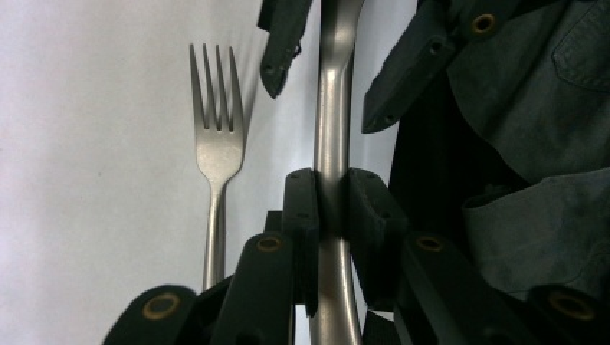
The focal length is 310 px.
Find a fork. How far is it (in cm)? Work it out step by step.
Position in the image: (219, 130)
Opposite edges: (199, 167), (241, 165)
Size in pixels = √((241 − 199)² + (167 − 165)²) = 42 px
Real size ≈ 2.1 cm
Depth = focal length × real size ÷ size in pixels = 310 × 2.1 ÷ 42 = 15.5 cm
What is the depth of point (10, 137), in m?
0.152
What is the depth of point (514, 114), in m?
0.198
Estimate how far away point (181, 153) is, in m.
0.156
